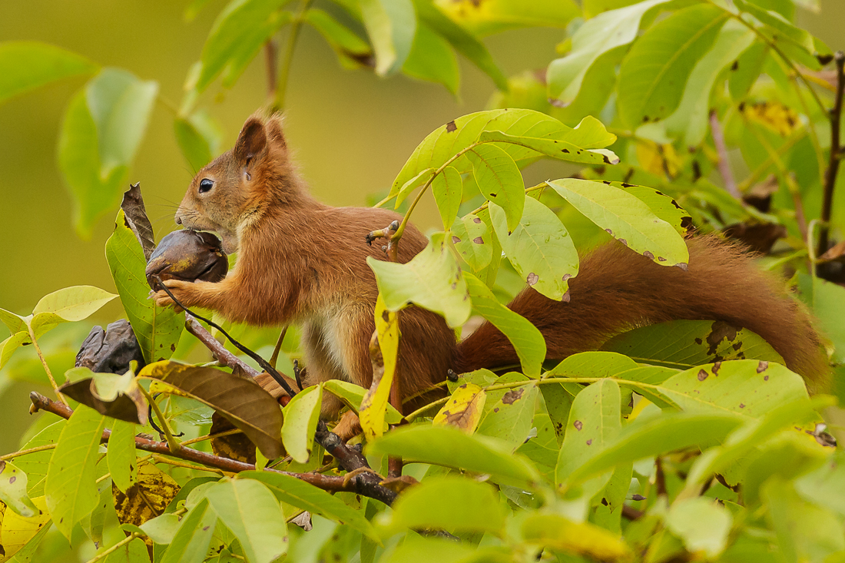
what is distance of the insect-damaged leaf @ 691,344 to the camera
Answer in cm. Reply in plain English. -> The depth is 54.3 cm.
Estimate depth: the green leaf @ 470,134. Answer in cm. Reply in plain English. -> Close to 49.1 cm.
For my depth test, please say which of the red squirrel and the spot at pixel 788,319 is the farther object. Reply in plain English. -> The red squirrel is the farther one.
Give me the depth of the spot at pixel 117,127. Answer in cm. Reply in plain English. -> Roughly 73.0 cm from the viewpoint.
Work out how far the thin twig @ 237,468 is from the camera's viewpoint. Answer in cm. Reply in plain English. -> The thin twig @ 237,468 sits about 47.6 cm away.
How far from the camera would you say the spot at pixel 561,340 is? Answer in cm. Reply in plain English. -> 59.4 cm or so.
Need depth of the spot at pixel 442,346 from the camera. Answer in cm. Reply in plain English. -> It's roughly 64.2 cm from the lens.
